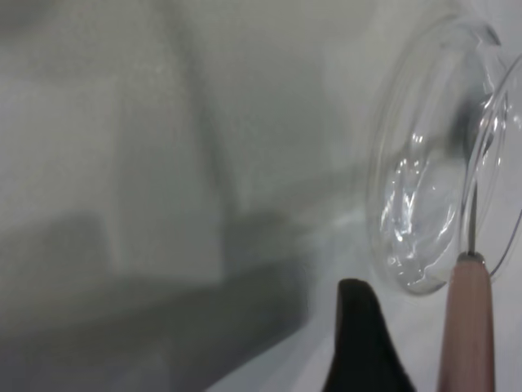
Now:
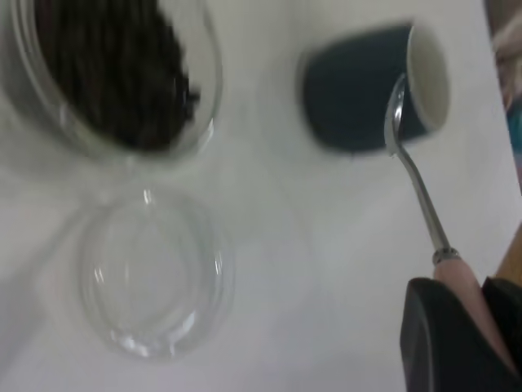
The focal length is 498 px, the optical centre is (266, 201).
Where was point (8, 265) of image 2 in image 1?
[309, 37]
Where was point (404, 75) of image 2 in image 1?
out of view
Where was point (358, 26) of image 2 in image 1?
out of view
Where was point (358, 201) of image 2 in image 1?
out of view
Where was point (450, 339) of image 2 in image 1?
on the gripper
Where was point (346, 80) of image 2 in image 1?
out of view
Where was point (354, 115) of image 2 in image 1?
out of view
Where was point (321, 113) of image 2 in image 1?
out of view
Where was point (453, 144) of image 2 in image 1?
out of view
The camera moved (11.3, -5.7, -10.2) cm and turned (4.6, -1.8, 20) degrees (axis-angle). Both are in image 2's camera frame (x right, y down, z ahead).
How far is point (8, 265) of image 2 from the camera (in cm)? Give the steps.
Match in image 1: (309, 37)
Lens distortion: small
With the camera's turn undone = (309, 37) rotated by (-4.6, 1.8, -20) degrees = (273, 72)
Shift in x = 273 - 8 = 265 px
Pixels from centre = 273 - 266 = 7 px
Depth = (focal length · move right - pixels from centre · move ahead) / shift = (498 · 11.3 - 7 · (-10.2)) / 265 = (5627.4 - (-71.4)) / 265 = 5698.8 / 265 = 21.5 cm
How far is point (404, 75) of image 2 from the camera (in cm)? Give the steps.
Match in image 1: out of view, so can't triangulate
Depth by eye ≈ 33.7 cm
